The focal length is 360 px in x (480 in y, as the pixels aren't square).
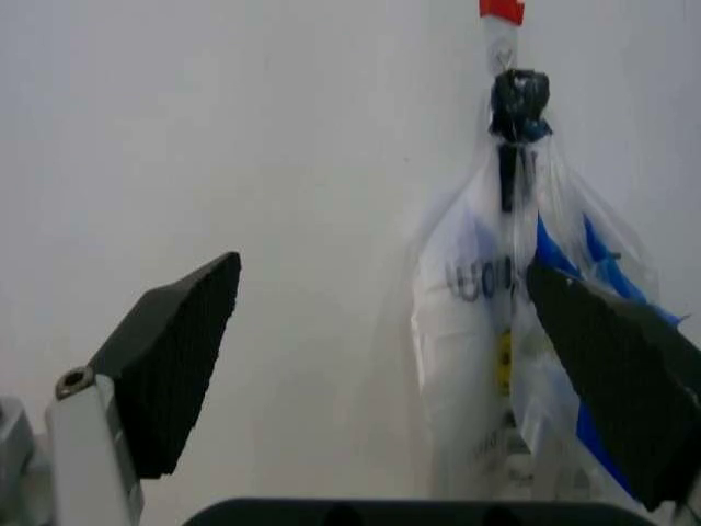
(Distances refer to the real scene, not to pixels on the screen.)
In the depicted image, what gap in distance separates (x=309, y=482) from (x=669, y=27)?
0.648 metres

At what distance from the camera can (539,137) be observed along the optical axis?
426 millimetres

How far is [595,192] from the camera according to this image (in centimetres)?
47.0

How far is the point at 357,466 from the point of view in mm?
438

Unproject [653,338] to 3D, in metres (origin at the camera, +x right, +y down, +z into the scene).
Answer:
(0.068, 0.012, 0.078)

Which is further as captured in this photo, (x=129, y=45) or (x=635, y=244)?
(x=635, y=244)

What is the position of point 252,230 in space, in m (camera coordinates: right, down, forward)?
(-0.109, -0.030, 0.404)

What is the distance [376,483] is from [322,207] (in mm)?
264

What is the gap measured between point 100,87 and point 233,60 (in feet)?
0.456

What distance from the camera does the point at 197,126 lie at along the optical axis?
38.9 centimetres

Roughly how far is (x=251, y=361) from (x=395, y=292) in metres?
0.182

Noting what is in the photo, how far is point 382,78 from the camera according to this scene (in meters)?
0.419

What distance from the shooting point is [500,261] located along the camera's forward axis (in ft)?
1.380

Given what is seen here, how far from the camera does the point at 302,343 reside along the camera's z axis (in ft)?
1.378

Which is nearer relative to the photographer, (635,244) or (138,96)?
(138,96)

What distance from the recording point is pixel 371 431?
43.9cm

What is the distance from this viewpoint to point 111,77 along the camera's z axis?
14.62 inches

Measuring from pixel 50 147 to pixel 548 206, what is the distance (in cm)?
56.1

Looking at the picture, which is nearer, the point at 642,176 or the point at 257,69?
the point at 257,69

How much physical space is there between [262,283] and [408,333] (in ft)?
0.595

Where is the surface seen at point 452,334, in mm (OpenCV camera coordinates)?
(110, 54, 373)
